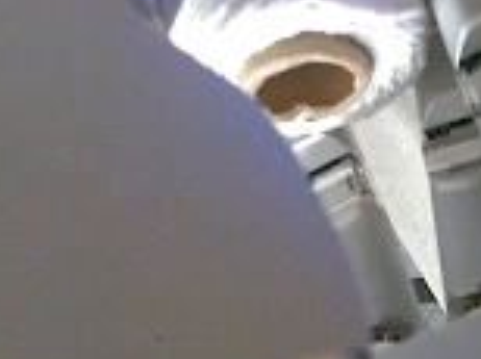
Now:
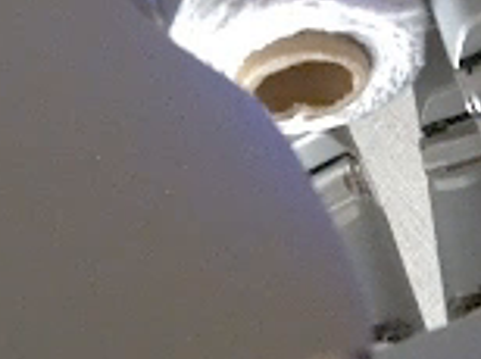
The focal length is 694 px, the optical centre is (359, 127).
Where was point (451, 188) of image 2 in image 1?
moved
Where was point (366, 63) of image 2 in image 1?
moved
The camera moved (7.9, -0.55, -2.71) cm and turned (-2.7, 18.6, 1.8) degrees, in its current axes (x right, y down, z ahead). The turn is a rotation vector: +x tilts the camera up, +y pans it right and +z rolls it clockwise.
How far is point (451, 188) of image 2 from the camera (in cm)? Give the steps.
In image 1: it moved, so can't triangulate
Depth by eye ≈ 12.8 cm
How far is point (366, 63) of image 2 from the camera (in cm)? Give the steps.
In image 1: it moved, so can't triangulate
Depth by eye ≈ 12.1 cm
